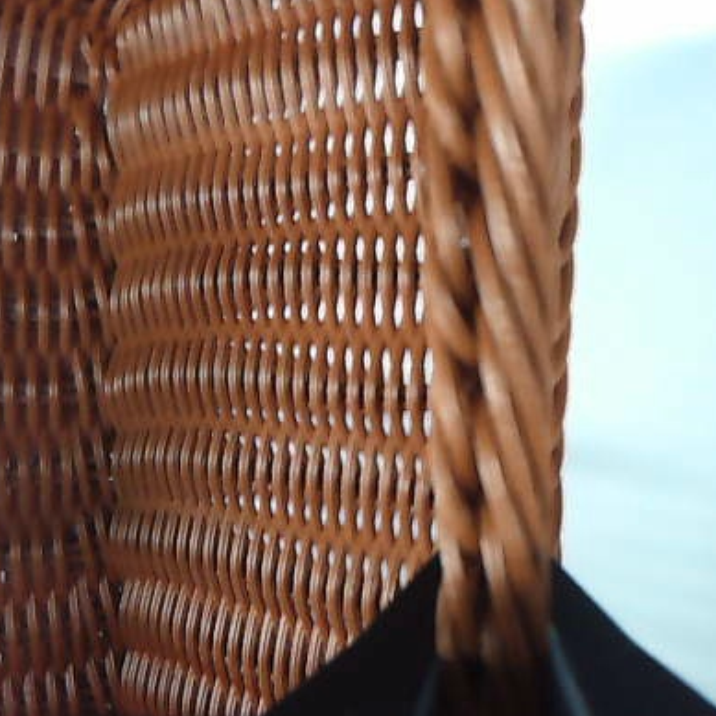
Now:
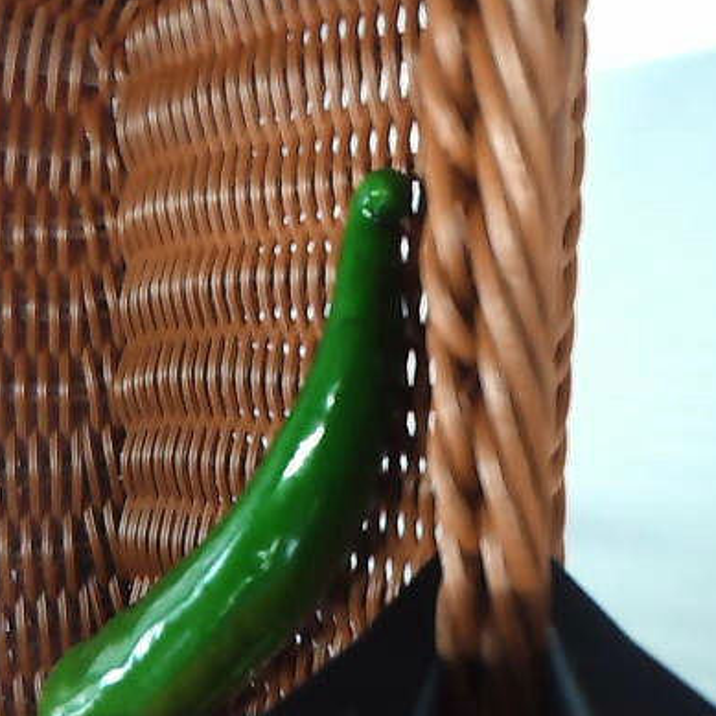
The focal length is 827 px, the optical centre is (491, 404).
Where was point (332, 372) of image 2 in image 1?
moved
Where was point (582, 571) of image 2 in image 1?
[699, 474]
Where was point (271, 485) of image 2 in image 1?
moved
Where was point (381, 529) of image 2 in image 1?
moved
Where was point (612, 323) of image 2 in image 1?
out of view
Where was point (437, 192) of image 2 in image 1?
moved
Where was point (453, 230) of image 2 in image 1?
moved
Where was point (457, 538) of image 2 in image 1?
moved
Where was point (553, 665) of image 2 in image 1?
on the gripper
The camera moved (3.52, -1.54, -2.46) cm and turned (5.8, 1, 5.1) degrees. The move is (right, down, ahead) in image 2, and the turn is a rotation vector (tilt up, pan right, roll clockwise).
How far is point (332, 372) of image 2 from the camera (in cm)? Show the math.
In image 1: it moved, so can't triangulate
Depth ≈ 17.2 cm
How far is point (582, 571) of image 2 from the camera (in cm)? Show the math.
In image 1: (699, 474)
Lens distortion: small
Without the rotation = (699, 474) rotated by (-5.8, -1, -5.1) degrees = (695, 540)
Disparity in x = 695 - 582 = 113 px
Pixels from centre = 695 - 491 = 204 px
Depth = (focal length * move right - pixels from centre * move ahead) / disparity = (827 * 3.52 - 204 * (-2.46)) / 113 = (2911.04 - (-501.84)) / 113 = 3412.88 / 113 = 30.2 cm
